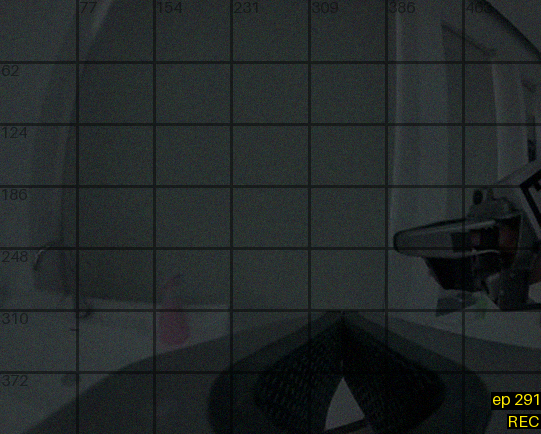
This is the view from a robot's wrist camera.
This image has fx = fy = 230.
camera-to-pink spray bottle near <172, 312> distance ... 67.8 centimetres.
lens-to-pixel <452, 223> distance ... 19.3 centimetres.
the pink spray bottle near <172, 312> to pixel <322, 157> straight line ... 83.8 centimetres.
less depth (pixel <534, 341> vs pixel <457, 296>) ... Pixel <534, 341>.
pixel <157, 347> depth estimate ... 65.5 centimetres.
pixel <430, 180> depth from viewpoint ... 91.3 centimetres.
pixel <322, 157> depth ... 102.3 centimetres.
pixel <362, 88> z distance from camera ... 101.2 centimetres.
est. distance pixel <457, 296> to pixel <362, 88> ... 172.5 centimetres.
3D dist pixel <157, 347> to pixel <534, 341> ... 182.9 centimetres.
